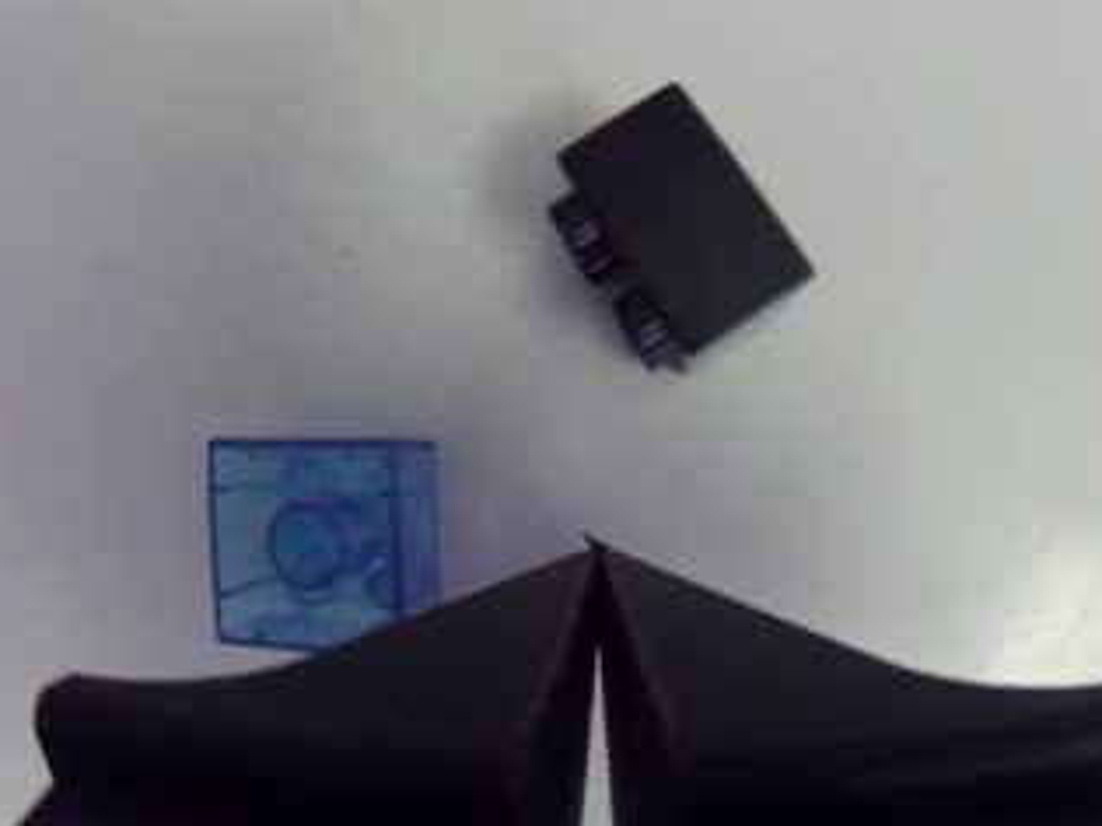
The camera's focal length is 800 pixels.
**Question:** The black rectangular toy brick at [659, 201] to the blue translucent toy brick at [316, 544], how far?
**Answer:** 69 mm or so.

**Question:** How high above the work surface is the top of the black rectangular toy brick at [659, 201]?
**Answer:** It reaches 31 mm.

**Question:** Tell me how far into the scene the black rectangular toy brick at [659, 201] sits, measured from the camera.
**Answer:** Around 96 mm.

